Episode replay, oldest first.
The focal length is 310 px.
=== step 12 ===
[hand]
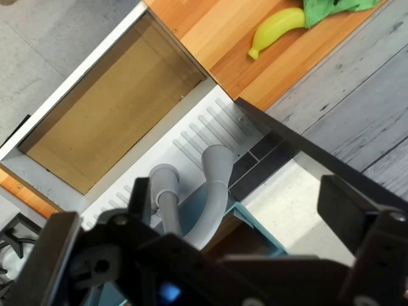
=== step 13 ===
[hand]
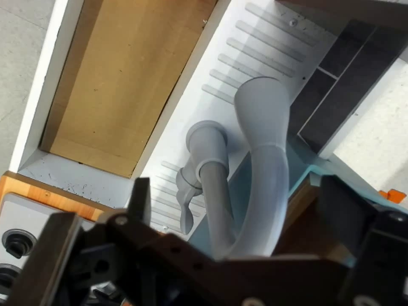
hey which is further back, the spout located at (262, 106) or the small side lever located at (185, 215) the small side lever
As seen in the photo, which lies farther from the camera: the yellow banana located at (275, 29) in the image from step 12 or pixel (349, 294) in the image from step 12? the yellow banana located at (275, 29) in the image from step 12
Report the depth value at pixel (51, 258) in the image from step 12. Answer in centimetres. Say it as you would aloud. nine centimetres
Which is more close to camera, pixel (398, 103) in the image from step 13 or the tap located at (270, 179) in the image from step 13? the tap located at (270, 179) in the image from step 13
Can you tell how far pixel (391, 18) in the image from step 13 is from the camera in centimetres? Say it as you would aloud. fifteen centimetres
